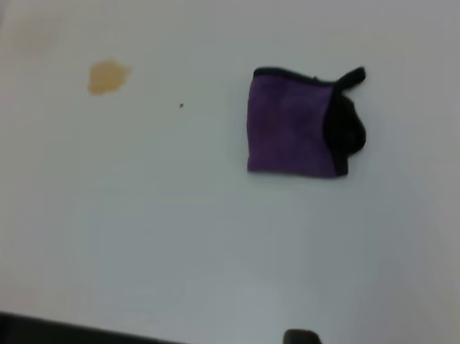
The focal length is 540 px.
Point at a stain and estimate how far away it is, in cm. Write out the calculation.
Position in the image: (108, 75)
Opposite edges: (89, 75), (126, 81)
Apparent size = sqrt((126 - 89)**2 + (81 - 75)**2) = 37 px
Actual size ~ 4.1 cm
Distance from the camera = focal length * actual size / apparent size = 540 * 4.1 / 37 = 59.8 cm
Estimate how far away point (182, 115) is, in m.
0.56
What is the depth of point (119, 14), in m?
0.62
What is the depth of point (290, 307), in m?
0.47
